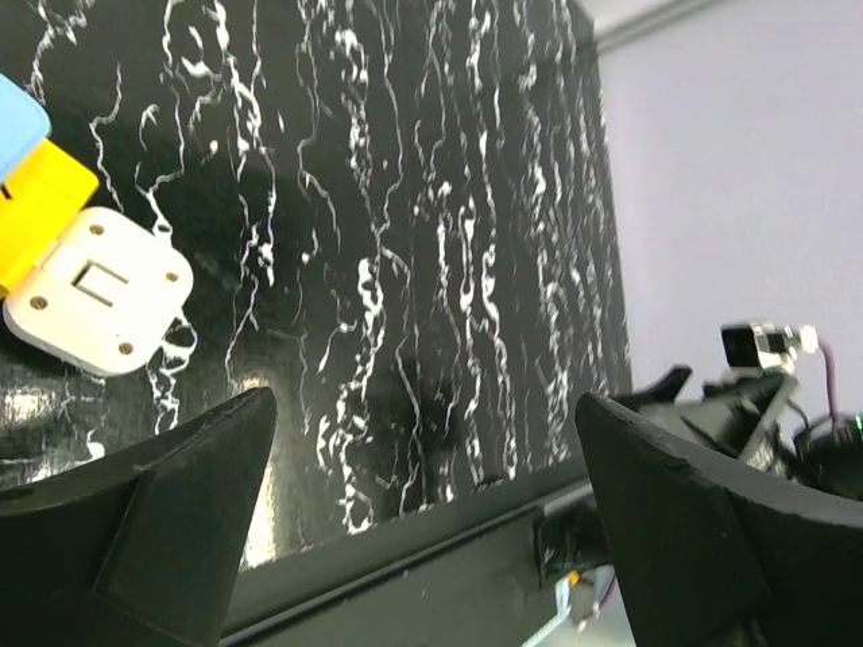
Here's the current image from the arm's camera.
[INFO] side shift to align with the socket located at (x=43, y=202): 0.149 m to the left
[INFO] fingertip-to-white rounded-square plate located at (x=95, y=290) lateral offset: 0.143 m to the left
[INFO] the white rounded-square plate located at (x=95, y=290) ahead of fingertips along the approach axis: 0.073 m
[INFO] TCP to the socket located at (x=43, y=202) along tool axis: 0.084 m
